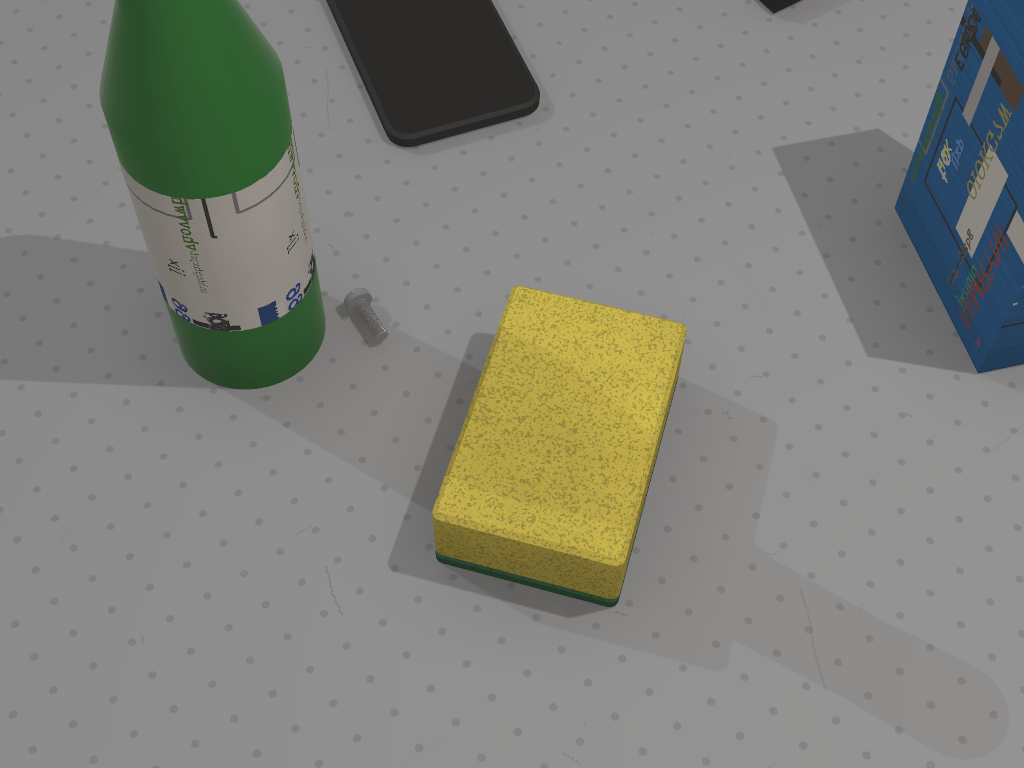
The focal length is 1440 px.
Which is at less depth: the point at (x=363, y=17) or the bolt located at (x=365, y=312)?
1. the point at (x=363, y=17)
2. the bolt located at (x=365, y=312)
2
Does the sponge located at (x=559, y=446) fall at a range of less than 1 m from the camera?
1. Yes
2. No
1
What's the as-the-crow-flies distance from the sponge located at (x=559, y=446) to the bolt located at (x=365, y=312)?
1. 0.068 m
2. 0.041 m
3. 0.190 m
4. 0.114 m
4
Is the point at (x=142, y=54) more than 0.2 m from where the picture was taken?
1. Yes
2. No
1
closer one? the point at (x=828, y=49) / the point at (x=334, y=697)
1. the point at (x=828, y=49)
2. the point at (x=334, y=697)
2
how far away is the point at (x=130, y=215) from the camera in this shot
1. 0.618 m
2. 0.151 m
3. 0.306 m
1
